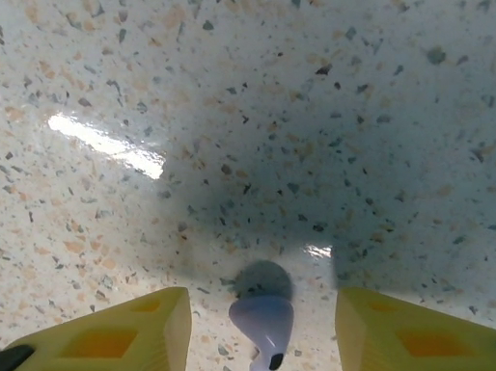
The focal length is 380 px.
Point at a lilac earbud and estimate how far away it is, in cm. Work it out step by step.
Location: (261, 321)
Edges: (255, 296), (280, 364)
Size in pixels = √((280 - 255)² + (364 - 296)²) = 72 px
Real size ≈ 1.8 cm
Depth = focal length · real size / size in pixels = 380 · 1.8 / 72 = 9.5 cm
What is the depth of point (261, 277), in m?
0.100
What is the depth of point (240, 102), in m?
0.084
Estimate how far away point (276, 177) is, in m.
0.090
